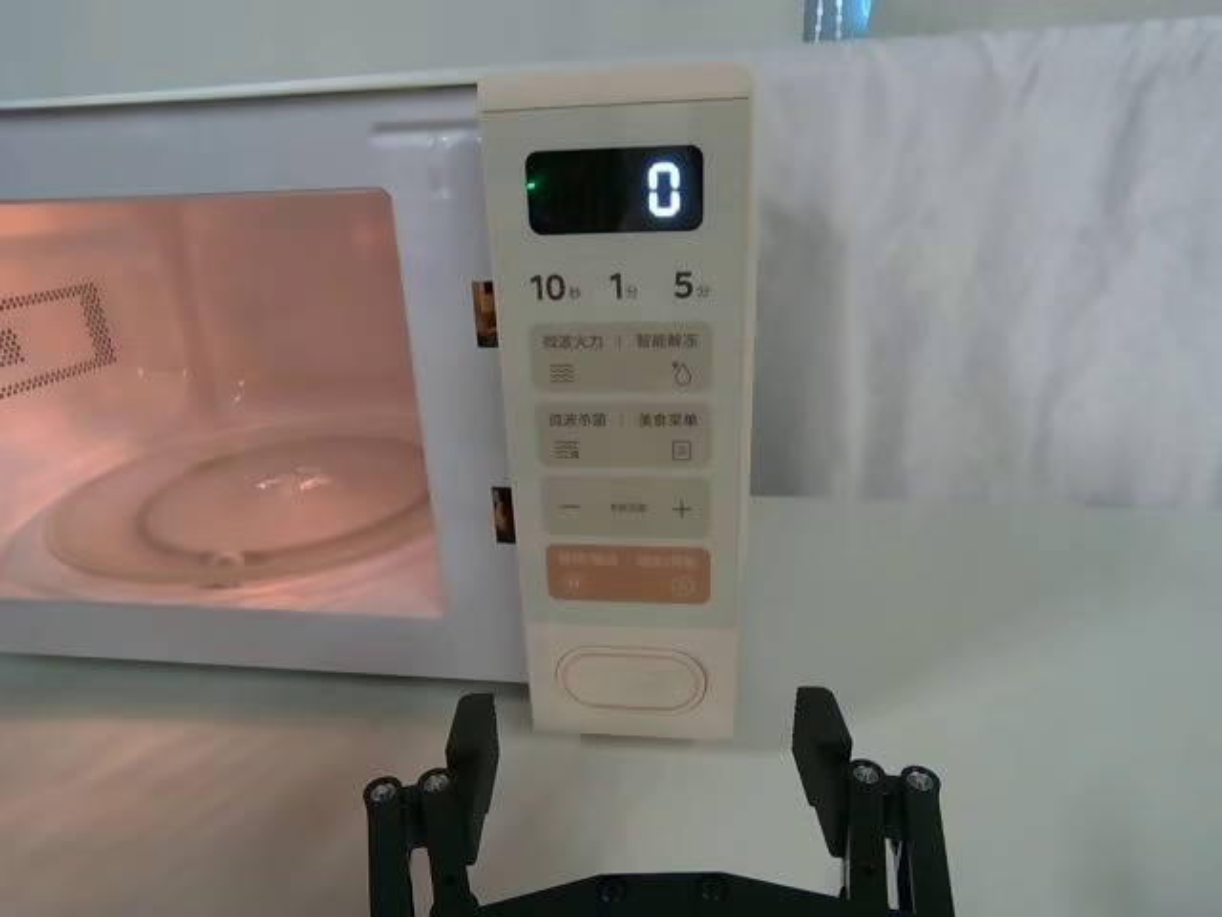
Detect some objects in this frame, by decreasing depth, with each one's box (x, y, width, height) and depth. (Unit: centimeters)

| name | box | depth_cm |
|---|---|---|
| white curtain | [754, 19, 468, 487] | 55.1 |
| white microwave oven | [0, 65, 754, 671] | 25.5 |

